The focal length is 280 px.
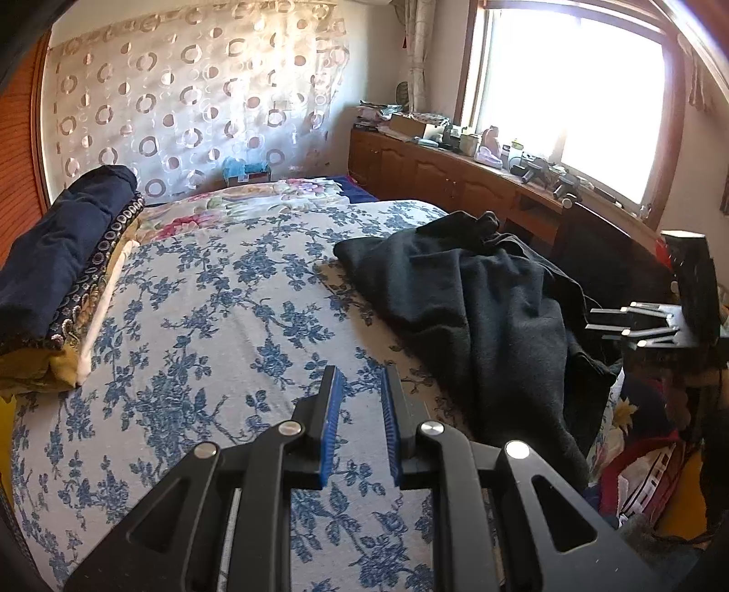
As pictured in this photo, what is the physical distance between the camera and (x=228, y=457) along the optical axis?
6.5 centimetres

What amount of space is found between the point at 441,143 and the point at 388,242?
167.1 cm

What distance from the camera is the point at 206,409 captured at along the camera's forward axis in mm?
165

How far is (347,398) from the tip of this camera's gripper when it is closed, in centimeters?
7.1

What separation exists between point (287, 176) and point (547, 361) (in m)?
2.164

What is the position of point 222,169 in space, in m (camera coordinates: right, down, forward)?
(-0.995, -0.952, 1.652)

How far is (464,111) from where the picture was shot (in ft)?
4.999

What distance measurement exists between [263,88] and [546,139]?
1877mm

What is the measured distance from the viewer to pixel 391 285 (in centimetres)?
26.4

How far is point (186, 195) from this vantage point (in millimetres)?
1601

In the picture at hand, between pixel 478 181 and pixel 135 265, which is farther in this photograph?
pixel 478 181

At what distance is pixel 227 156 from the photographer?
1.615 meters

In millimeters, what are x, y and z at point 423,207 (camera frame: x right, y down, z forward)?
(115, -178, 493)

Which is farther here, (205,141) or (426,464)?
(205,141)

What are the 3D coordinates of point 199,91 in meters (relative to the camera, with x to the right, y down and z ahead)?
(-1.064, -1.382, 1.194)

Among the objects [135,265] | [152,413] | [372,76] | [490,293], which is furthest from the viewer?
[372,76]

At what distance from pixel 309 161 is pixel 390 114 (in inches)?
28.62

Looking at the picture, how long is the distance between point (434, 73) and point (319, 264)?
2.154 m

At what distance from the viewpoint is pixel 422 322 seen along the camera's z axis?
8.97 inches

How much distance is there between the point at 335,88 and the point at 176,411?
226.9cm

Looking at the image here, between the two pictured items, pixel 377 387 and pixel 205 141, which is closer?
pixel 377 387

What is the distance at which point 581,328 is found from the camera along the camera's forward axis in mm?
226

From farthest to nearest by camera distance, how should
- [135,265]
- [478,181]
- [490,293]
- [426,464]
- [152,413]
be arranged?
[478,181] → [135,265] → [490,293] → [152,413] → [426,464]

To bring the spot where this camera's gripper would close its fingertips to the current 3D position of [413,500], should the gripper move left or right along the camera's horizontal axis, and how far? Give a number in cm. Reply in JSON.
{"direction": "right", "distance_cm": 3.2}

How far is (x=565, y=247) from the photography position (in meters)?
0.681

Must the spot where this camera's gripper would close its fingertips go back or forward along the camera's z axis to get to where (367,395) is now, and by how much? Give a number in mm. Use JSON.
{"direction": "forward", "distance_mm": 65}

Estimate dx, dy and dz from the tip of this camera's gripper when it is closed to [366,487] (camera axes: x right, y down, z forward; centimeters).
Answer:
(0.3, 7.7, 1.3)
